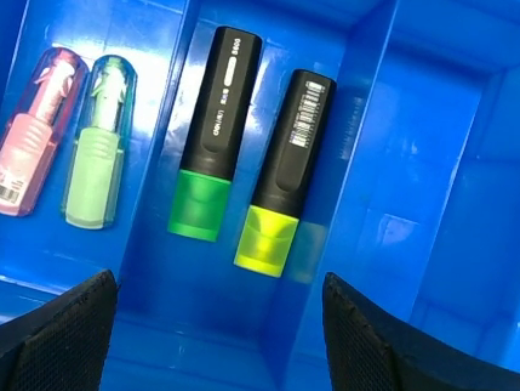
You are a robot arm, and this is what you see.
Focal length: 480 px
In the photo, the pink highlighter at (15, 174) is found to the left of the gripper.
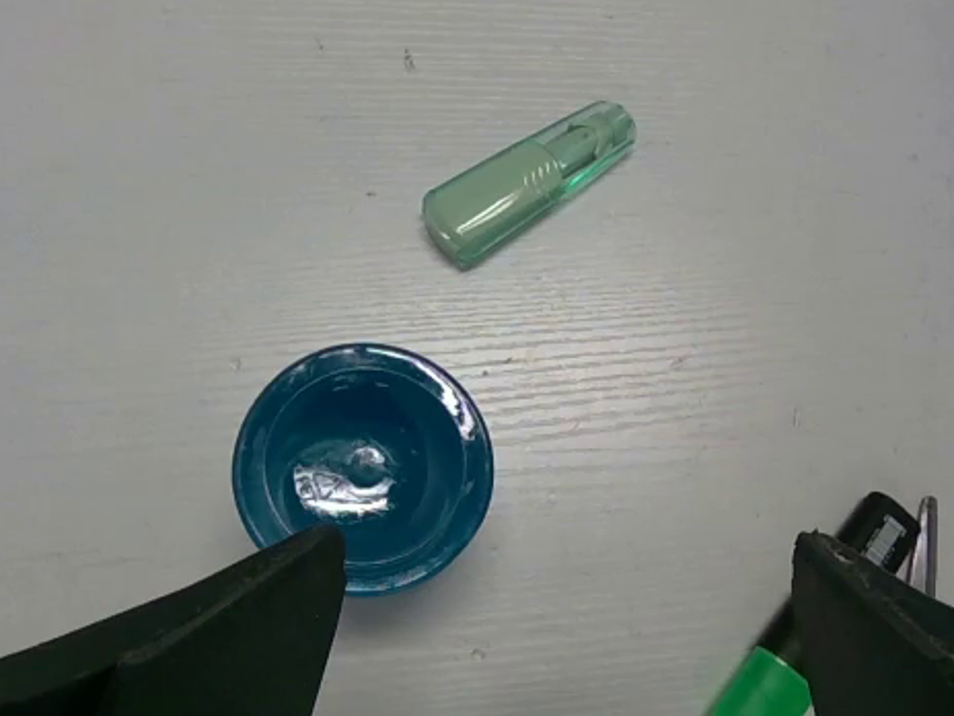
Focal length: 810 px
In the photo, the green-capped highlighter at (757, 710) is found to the right of the gripper.
